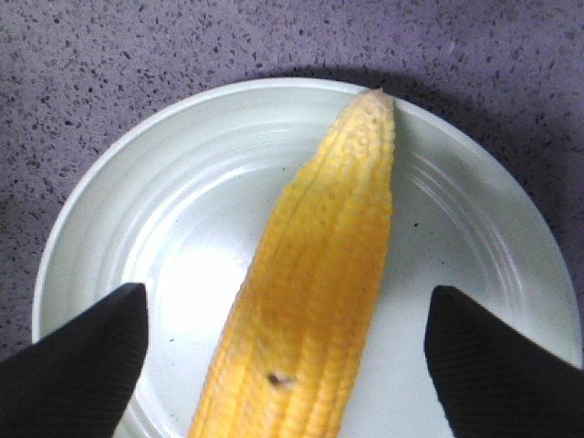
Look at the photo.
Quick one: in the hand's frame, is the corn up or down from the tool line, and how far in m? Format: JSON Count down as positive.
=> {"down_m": 0.023}
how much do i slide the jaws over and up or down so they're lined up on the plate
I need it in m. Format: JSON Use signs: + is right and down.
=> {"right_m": -0.049, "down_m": -0.003}
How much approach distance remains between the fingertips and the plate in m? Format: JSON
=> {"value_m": 0.069}
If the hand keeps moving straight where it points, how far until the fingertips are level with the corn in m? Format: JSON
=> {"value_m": 0.009}
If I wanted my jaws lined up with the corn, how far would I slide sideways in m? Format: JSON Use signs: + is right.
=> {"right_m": -0.002}
